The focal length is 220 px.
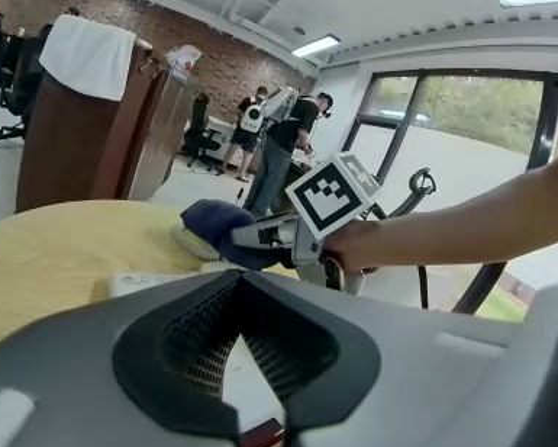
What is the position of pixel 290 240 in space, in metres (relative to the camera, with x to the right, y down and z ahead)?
(0.014, 0.020, 0.267)

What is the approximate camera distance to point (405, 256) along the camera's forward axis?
0.731 ft

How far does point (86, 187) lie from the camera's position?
23.75 inches

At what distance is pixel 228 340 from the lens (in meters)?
0.104

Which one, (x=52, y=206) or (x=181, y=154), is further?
(x=181, y=154)

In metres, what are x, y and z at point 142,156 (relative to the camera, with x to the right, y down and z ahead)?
(-0.648, -0.301, 0.877)

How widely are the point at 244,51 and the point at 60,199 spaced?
4075 millimetres

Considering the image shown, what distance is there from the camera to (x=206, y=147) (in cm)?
319.0

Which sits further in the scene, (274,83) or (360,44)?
(274,83)

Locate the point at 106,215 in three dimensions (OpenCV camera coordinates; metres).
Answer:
(-0.276, 0.001, 0.291)

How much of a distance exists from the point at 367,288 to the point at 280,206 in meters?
1.140

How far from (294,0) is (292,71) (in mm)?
1685

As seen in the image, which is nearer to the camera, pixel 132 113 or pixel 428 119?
pixel 132 113

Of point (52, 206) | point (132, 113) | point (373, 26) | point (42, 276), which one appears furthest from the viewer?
point (373, 26)

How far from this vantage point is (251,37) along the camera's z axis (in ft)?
10.120

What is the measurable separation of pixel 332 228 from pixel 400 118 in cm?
322.3

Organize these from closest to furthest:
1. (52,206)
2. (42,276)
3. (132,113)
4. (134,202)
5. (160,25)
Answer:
(42,276) < (52,206) < (134,202) < (132,113) < (160,25)

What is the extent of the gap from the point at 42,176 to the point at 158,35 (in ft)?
12.600

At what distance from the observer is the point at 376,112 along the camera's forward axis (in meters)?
3.024

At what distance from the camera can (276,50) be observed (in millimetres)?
3358

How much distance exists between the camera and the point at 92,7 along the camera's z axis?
5.601 feet

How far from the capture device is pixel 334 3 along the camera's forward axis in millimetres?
1903

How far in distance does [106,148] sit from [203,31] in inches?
153.45
